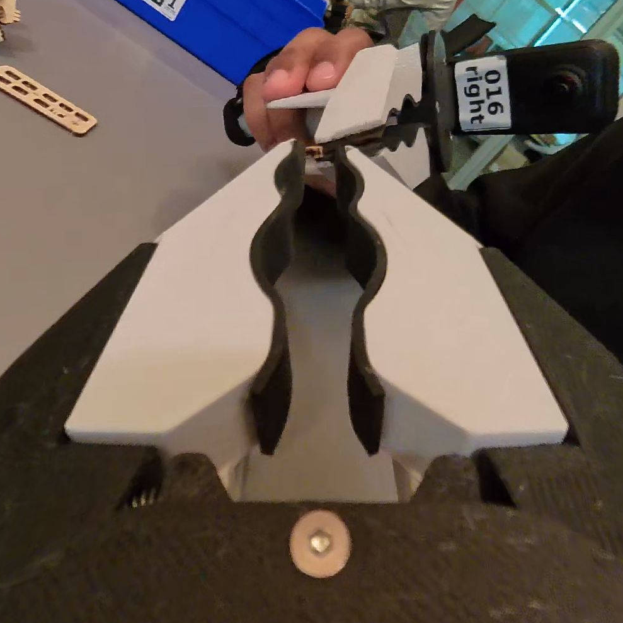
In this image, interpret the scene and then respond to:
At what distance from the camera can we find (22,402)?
2.89 inches

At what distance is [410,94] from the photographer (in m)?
0.193

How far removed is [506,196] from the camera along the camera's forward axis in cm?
41.9

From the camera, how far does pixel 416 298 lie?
0.085 m

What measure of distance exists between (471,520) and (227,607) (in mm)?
25

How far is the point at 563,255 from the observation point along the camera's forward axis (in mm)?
342

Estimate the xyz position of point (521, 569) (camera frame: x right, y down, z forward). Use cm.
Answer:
(2.0, 2.3, 5.5)

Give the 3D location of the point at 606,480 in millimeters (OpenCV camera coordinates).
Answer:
(35, 18, 64)

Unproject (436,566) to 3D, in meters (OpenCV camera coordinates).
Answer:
(0.012, 0.023, 0.055)

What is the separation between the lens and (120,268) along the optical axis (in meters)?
0.091

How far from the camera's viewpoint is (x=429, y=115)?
22.9 cm

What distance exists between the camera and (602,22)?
10.628ft

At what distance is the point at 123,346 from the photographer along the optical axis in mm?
79
